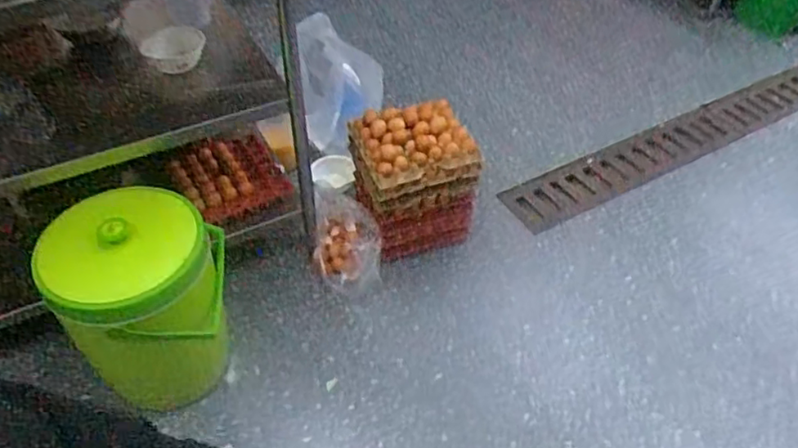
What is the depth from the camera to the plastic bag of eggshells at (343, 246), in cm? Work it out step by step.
Opposite edges: (348, 196), (345, 294)
True span across the line of sight ≈ 28.2 cm
Span in the image = sqrt((348 - 345)^2 + (294 - 196)^2) = 98 px
Focal length ≈ 640 px
Depth = focal length * true span / span in the image = 640 * 28.2 / 98 = 184.2 cm
